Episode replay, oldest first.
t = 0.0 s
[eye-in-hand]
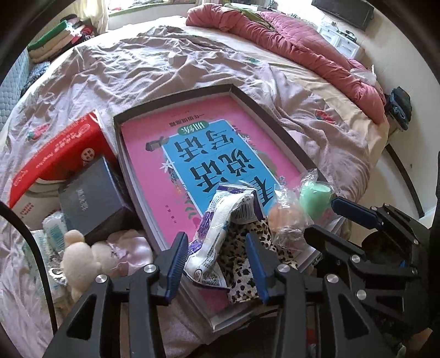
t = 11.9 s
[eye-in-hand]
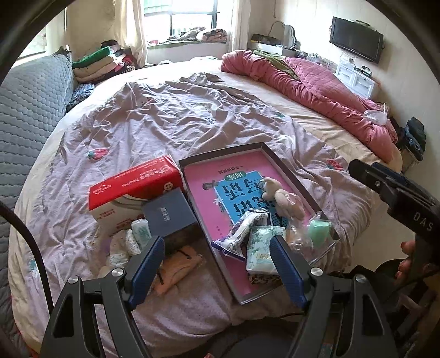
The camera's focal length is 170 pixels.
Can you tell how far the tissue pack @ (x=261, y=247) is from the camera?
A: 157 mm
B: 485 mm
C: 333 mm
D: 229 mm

D

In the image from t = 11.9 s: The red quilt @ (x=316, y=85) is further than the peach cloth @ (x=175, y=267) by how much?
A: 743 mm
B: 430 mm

B

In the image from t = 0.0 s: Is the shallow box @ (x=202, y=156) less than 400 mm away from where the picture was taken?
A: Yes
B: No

A

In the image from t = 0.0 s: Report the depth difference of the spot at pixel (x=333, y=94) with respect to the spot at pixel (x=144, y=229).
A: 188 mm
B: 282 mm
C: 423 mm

B

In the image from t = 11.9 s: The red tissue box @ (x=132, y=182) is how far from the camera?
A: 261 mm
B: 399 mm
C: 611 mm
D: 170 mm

A

